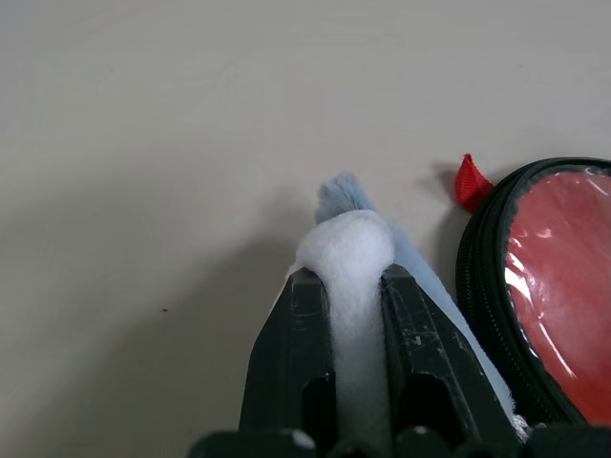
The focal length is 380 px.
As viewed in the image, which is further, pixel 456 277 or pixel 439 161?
pixel 439 161

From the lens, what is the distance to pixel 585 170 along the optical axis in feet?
0.603

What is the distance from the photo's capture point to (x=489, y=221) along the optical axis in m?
0.150

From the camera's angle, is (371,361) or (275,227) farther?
(275,227)

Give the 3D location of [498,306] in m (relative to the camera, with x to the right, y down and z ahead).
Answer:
(0.068, 0.027, 0.131)

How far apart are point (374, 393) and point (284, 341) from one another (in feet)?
0.064

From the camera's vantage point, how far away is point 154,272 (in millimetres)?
135

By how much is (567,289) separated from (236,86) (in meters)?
0.178

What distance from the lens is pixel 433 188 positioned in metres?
0.180

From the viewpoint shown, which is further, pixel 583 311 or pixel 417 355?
pixel 583 311

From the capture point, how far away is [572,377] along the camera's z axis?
0.438 feet

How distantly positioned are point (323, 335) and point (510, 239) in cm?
11.7

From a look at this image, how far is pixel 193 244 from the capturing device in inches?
5.64

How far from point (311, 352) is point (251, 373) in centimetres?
1.1

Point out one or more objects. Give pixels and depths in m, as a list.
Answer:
- case [549,287]: 0.150 m
- plush charm [355,255]: 0.082 m

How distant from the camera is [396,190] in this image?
0.177m

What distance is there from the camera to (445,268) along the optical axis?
16.2cm

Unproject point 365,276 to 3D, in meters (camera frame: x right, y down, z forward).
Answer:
(0.013, 0.010, 0.080)
